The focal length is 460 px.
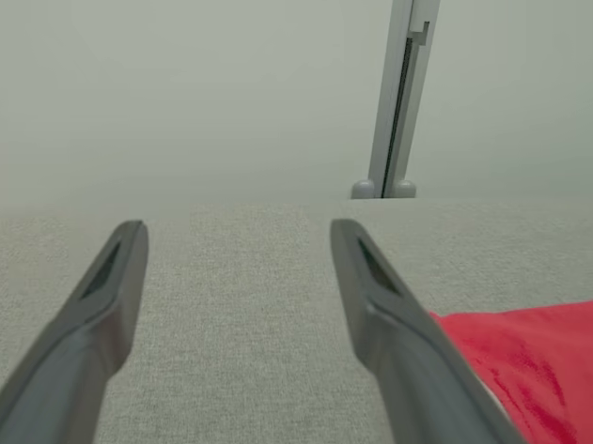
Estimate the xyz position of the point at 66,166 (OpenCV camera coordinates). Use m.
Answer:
(-0.386, -0.092, 0.733)

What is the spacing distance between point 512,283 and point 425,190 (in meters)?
0.508

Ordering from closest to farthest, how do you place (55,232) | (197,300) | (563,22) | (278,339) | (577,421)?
(577,421)
(278,339)
(197,300)
(55,232)
(563,22)

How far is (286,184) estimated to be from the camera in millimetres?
808

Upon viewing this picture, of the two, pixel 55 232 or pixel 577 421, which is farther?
pixel 55 232

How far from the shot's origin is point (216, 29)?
66.4 centimetres

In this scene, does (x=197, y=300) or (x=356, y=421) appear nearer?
(x=356, y=421)

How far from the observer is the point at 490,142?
812mm

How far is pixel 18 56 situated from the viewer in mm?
638

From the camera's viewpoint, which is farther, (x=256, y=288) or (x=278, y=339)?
(x=256, y=288)

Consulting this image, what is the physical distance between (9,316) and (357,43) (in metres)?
0.606

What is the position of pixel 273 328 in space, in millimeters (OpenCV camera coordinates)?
(-15, 68, 297)

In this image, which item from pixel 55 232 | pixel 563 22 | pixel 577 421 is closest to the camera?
pixel 577 421

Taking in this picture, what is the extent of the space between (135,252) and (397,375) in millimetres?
54

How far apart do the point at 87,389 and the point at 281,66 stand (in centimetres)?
69.1

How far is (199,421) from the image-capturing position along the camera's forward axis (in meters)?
0.237

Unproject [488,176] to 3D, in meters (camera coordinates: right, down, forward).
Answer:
(0.339, -0.082, 0.847)

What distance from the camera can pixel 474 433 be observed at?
0.212 ft

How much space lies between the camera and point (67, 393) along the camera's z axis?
63 millimetres

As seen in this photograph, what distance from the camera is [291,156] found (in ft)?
2.571

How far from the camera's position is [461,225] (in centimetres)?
43.8

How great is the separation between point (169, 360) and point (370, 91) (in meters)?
0.595

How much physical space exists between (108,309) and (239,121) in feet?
2.263
